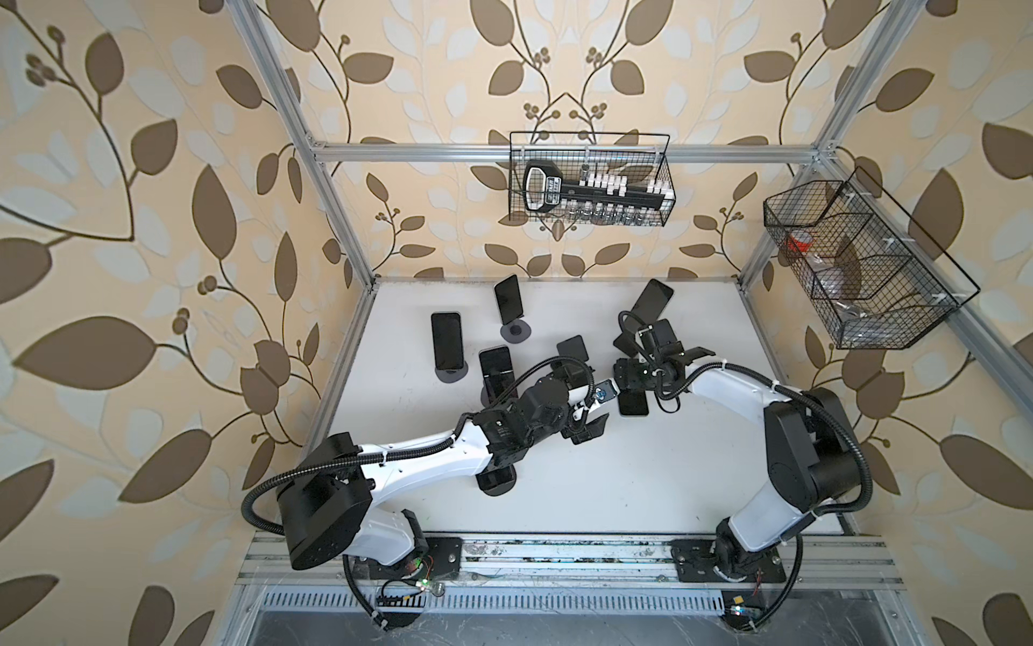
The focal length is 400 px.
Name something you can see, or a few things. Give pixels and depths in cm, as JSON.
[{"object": "black tool with vials", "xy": [544, 187], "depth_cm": 85.7}, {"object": "black phone", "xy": [497, 367], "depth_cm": 88.9}, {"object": "black phone", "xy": [447, 335], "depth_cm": 95.3}]
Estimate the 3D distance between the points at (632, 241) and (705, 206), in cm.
21.1
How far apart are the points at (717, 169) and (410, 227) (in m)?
0.829
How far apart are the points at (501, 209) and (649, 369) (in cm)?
46.3
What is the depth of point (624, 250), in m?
1.185
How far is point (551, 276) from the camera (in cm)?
126.4
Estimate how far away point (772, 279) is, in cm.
114.9
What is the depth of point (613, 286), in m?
1.237
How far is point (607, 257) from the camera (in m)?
1.205
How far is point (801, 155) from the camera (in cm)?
92.9
